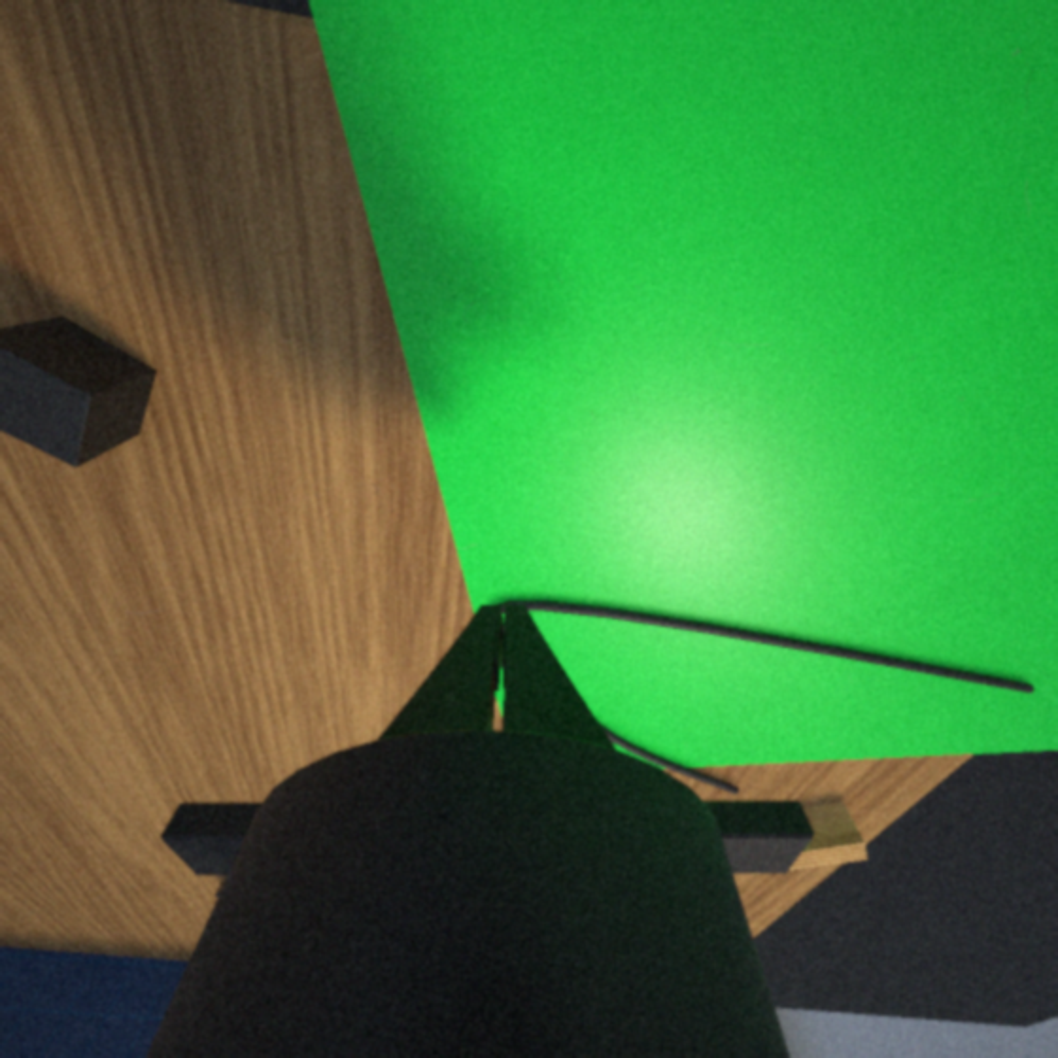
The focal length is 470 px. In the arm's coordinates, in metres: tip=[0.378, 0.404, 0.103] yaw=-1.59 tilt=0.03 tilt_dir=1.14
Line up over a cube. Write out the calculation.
Cube: at (70, 390)
Where the gripper would land: (515, 501)
Error right in the picture ≈ -0.122 m
Error up in the picture ≈ 0.050 m
Picture right, in the arm's axes = (cos(yaw), sin(yaw)) = (cos(-1.59), sin(-1.59)) = (-0.019, -1.000)
Picture up, in the arm's axes = (-sin(yaw), cos(yaw)) = (1.000, -0.019)
Move = error right × picture right + error up × picture up = -0.122 × (-0.019, -1.000) + 0.050 × (1.000, -0.019) = (0.052, 0.121) m
Target = tip + move = (0.378, 0.404) + (0.052, 0.121) = (0.430, 0.525) m
Length of the move = √(0.052² + 0.121²) = 0.132 m
Already lined up (within 0.02 m)? 0.132 ≥ 0.02, so no
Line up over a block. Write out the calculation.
Block: at (830, 837)
Where the gripper would land: (515, 501)
Error right in the picture ≈ 0.187 m
Error up in the picture ≈ -0.222 m
Picture right, in the arm's axes = (cos(yaw), sin(yaw)) = (cos(-1.59), sin(-1.59)) = (-0.019, -1.000)
Picture up, in the arm's axes = (-sin(yaw), cos(yaw)) = (1.000, -0.019)
Move = error right × picture right + error up × picture up = 0.187 × (-0.019, -1.000) + (-0.222) × (1.000, -0.019) = (-0.226, -0.183) m
Target = tip + move = (0.378, 0.404) + (-0.226, -0.183) = (0.152, 0.221) m
Length of the move = √((-0.226)² + (-0.183)²) = 0.291 m
Already lined up (within 0.02 m)? 0.291 ≥ 0.02, so no
